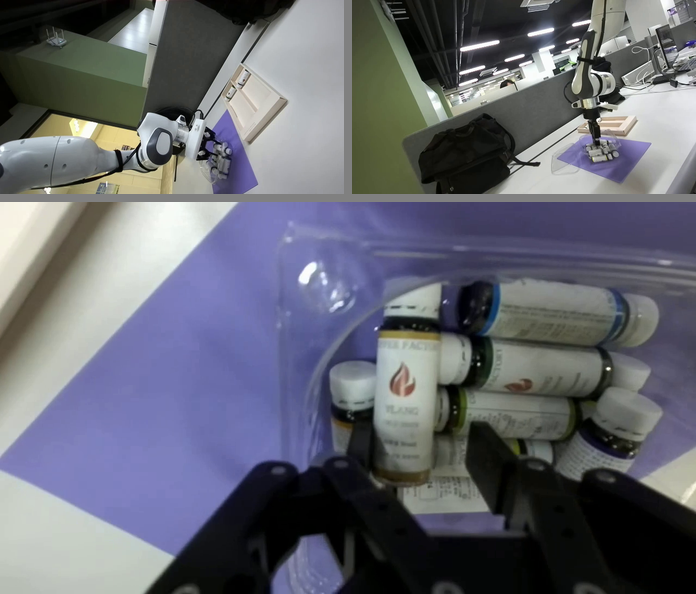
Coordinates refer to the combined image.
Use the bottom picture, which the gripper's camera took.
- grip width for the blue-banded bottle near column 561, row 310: 0.9 inches
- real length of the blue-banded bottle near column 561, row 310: 3.3 inches
